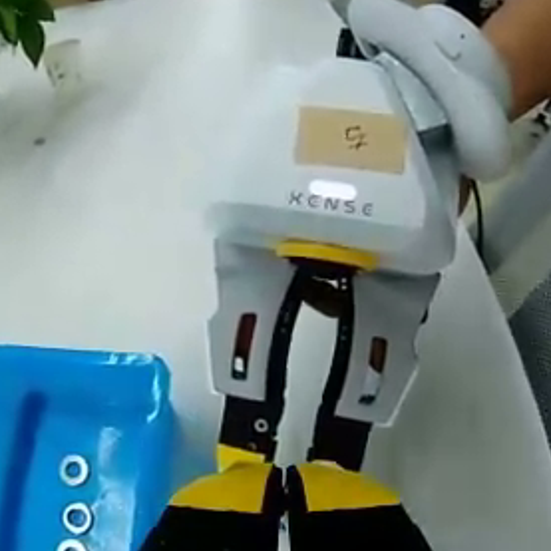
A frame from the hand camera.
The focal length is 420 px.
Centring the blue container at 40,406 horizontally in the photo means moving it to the right.
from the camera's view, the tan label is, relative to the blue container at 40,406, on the right.
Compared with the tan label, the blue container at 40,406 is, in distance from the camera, farther.
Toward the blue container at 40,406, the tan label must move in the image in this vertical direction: down.
